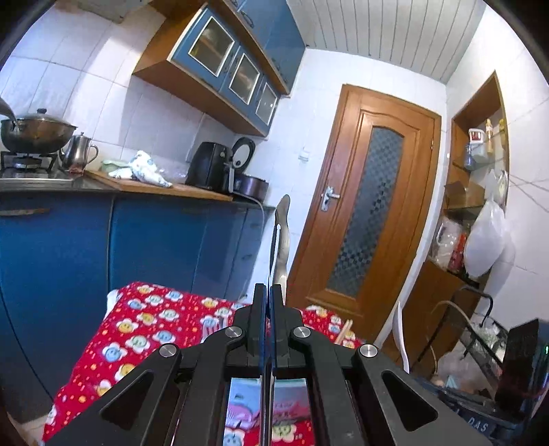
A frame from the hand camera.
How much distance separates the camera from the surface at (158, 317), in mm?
Maybe 356 mm.

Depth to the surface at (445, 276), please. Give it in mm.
It's roughly 852 mm from the lens.

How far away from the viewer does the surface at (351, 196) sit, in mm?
Estimated at 1406 mm.

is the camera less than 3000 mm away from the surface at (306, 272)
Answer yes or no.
Yes

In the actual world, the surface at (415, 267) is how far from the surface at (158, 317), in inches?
I'd say 61.4 in.

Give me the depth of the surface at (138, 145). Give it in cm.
90.4 cm, roughly.

